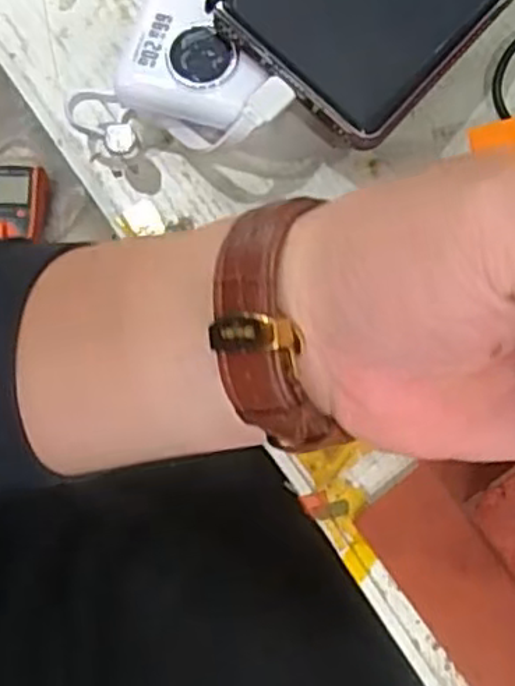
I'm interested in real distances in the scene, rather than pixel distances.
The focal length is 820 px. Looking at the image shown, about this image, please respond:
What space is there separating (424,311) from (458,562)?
130 mm

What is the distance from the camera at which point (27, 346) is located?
0.261 m

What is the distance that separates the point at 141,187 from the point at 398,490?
0.148 meters

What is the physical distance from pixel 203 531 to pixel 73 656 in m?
0.078

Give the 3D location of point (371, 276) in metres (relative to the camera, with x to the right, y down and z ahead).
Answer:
(0.025, -0.014, 0.170)

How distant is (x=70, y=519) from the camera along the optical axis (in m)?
0.424

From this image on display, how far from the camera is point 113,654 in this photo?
15.53 inches

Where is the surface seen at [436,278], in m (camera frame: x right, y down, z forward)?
(0.036, -0.013, 0.159)

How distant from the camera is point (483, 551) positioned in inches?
10.49

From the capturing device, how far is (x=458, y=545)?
26.7cm

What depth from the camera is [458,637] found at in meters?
0.263

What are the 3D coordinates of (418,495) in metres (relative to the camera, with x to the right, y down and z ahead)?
(0.055, 0.051, 0.273)

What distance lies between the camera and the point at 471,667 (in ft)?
0.855

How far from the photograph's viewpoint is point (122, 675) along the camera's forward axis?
390mm

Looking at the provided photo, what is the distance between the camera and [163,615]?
403 millimetres
